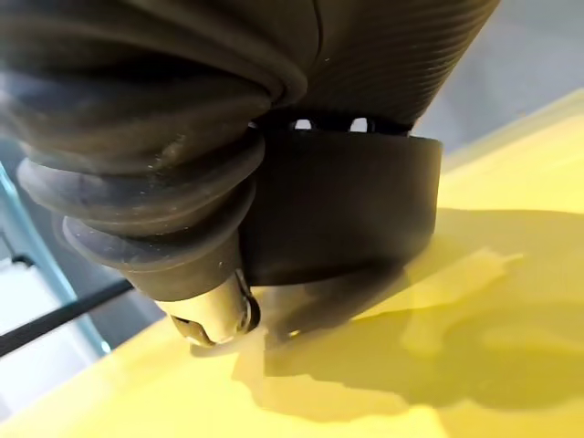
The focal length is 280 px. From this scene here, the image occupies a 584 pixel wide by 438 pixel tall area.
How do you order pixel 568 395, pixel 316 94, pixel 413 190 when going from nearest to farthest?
1. pixel 568 395
2. pixel 316 94
3. pixel 413 190

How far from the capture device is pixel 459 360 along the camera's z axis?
7.1cm

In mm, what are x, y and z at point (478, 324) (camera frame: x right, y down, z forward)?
(55, 27, 78)

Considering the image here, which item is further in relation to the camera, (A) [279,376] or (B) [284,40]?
(A) [279,376]

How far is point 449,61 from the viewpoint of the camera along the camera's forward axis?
65 millimetres

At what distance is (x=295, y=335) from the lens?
10.8 cm

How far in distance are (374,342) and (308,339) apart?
0.03m

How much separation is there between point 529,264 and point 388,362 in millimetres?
60

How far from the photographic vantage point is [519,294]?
8.2 cm

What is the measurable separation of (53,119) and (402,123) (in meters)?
0.09

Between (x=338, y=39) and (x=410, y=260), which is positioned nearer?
(x=338, y=39)

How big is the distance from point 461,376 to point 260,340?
72 mm

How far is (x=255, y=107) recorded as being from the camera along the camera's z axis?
0.06m

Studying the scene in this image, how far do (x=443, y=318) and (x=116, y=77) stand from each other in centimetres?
10.1

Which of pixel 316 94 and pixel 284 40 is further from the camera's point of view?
pixel 316 94

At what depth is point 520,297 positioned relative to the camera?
8.0 centimetres

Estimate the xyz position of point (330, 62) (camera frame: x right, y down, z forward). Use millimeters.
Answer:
(11, -39, 64)

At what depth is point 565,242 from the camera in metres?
0.10

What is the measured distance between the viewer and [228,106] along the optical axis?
0.05m

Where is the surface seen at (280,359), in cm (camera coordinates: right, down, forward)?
(-0.2, 4.7, 10.0)

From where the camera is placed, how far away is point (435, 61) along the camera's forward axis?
6.3 centimetres

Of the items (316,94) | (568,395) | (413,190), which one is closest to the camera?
(568,395)

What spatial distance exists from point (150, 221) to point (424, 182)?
0.321 feet
